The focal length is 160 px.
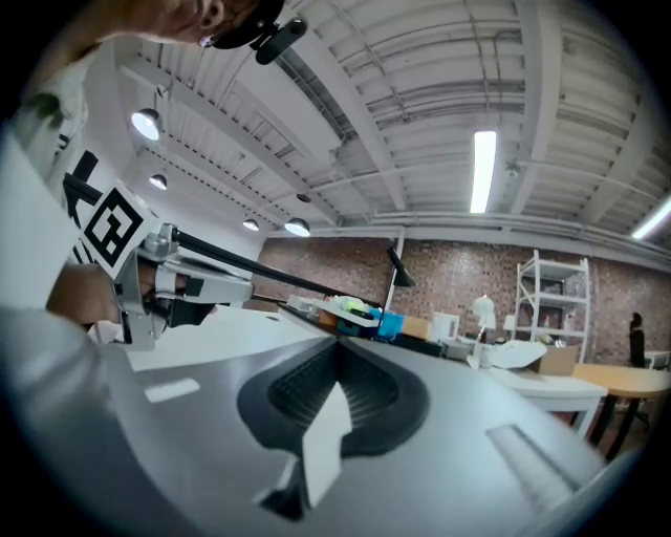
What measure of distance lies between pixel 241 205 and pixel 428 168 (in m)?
6.008

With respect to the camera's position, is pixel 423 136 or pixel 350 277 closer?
pixel 423 136

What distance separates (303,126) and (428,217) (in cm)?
236.2

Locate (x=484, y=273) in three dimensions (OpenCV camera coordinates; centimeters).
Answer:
(235.9, 18.1, 198.5)

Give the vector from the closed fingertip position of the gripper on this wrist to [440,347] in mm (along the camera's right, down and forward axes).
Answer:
(415, 284, 406)

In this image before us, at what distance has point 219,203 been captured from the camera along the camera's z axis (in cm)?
469.6

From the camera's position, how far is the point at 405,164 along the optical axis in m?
2.043

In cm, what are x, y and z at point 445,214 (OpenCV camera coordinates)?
(174.4, -76.6, 221.7)

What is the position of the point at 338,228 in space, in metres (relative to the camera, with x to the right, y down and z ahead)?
(0.029, -0.857, 3.958)

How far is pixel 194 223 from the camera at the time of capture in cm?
414.4

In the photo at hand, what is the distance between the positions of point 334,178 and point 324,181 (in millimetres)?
748

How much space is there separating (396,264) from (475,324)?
2233 millimetres

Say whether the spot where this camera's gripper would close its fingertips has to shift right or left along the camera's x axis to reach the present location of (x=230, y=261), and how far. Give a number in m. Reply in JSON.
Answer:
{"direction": "left", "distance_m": 0.675}

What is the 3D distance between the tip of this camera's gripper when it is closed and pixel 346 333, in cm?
72.7

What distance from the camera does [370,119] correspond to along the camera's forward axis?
4.837ft

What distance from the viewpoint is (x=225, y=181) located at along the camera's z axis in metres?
3.513

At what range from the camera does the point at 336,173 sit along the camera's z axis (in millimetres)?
2311

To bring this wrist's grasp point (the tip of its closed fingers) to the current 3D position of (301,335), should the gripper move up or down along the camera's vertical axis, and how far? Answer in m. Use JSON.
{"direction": "down", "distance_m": 0.200}

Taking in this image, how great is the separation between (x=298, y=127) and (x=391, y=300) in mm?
2993

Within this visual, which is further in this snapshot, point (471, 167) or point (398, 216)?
point (398, 216)

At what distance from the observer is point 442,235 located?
256.2 centimetres

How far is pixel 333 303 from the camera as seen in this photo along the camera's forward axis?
37.29 inches

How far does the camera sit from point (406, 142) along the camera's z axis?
5.547ft

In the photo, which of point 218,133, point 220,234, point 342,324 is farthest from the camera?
point 220,234

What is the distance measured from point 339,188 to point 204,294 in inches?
131.58

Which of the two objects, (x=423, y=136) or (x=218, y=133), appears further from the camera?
(x=218, y=133)

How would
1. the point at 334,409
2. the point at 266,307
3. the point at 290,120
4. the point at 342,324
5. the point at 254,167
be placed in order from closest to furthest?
the point at 334,409 < the point at 342,324 < the point at 290,120 < the point at 254,167 < the point at 266,307
